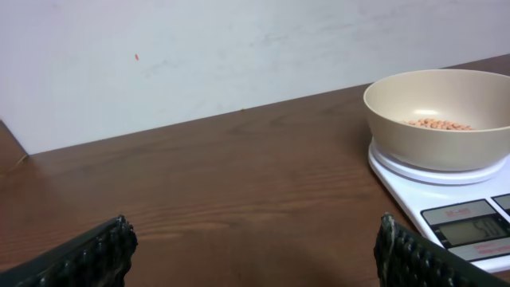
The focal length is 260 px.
Question: What is the forward (approach-axis) distance from the jaw tips to the display, in cm? Digits only.
Answer: 10.6

Question: I need to center on the display. Shift left or right?
Answer: right

Question: how far till the fingertips are even with the scale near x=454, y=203
(Unit: cm) Digits only.
Answer: 13.5

Question: In this wrist-cam shot, is the scale on the left or the right side of the fingers?
Answer: right

Question: Give the straight-line distance between the bowl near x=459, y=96 and the tool tip. (Unit: cm) Digits only.
Answer: 37.1

